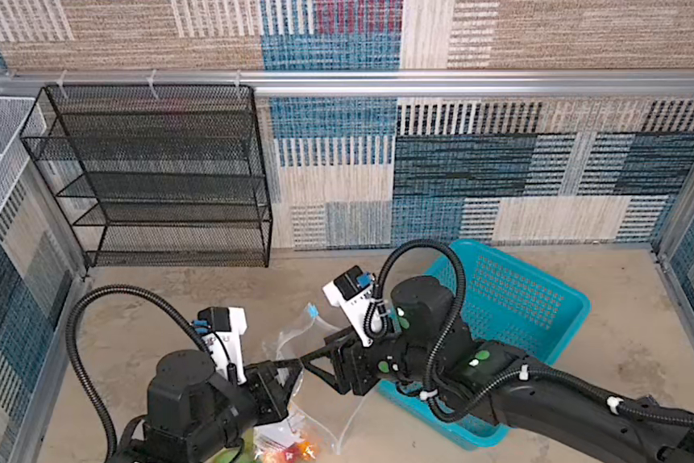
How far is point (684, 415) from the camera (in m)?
0.509
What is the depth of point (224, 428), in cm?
65.1
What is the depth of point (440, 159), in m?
1.106
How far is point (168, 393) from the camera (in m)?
0.567
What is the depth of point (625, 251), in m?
1.251
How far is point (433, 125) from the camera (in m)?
1.054
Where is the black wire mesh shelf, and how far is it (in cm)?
(144, 175), 112.2 cm
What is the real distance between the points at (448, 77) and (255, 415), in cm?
62.0
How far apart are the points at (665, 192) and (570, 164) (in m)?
0.210
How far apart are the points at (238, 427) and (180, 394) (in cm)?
12.0
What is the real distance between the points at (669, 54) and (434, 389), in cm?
69.9
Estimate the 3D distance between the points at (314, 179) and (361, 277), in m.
0.466
